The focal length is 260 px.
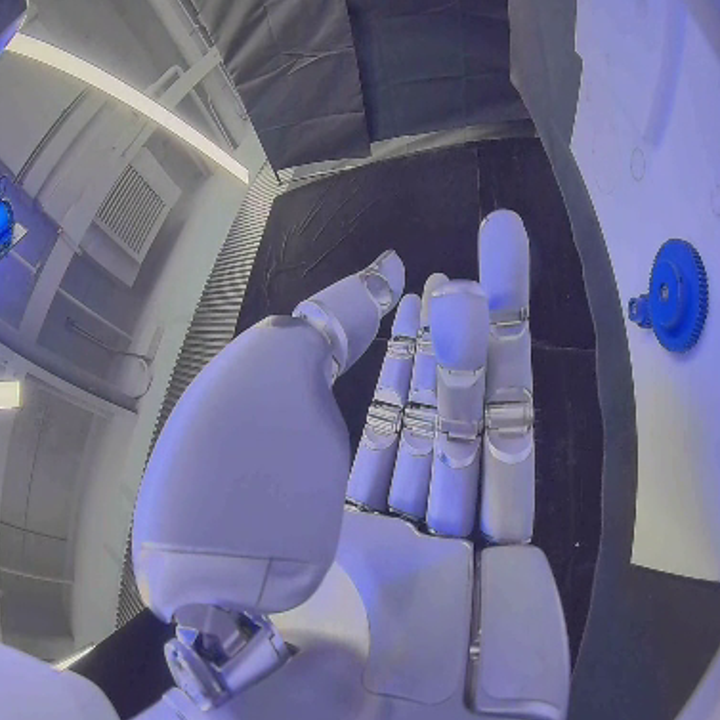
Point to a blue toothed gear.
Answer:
[675, 293]

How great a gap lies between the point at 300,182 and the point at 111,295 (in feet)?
4.674

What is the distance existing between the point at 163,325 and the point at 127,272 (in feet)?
1.610

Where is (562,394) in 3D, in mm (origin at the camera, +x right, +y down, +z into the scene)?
(590, 78, 629)

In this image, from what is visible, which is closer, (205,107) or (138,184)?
(138,184)

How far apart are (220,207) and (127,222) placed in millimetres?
723

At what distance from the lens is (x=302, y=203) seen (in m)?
1.287

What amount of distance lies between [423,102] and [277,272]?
38.96 inches

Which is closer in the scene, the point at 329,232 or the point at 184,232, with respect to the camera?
the point at 329,232

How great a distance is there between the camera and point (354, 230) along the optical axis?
107.1 cm

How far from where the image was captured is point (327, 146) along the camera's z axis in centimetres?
120.8

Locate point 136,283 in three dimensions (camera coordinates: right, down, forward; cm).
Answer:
(-159.4, -45.0, 140.2)

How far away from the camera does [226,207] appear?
168.2cm

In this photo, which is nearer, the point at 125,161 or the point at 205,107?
the point at 125,161

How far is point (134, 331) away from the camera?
1.411 m

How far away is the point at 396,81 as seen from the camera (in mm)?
965

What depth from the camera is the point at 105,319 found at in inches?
47.38

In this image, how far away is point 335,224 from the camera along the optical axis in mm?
1127
